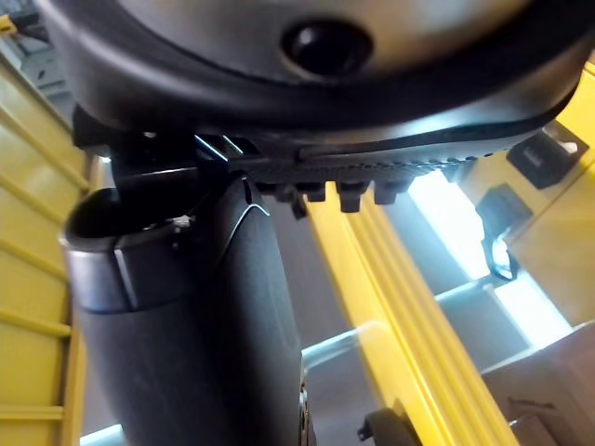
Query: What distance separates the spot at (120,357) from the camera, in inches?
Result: 2.2 inches
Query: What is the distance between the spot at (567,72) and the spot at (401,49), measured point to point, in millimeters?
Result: 33 millimeters
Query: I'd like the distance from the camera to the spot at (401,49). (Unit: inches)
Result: 1.9 inches
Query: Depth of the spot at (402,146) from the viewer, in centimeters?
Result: 6.4 centimeters
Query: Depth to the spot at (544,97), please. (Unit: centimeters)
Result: 5.5 centimeters
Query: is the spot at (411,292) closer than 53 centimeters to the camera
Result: yes
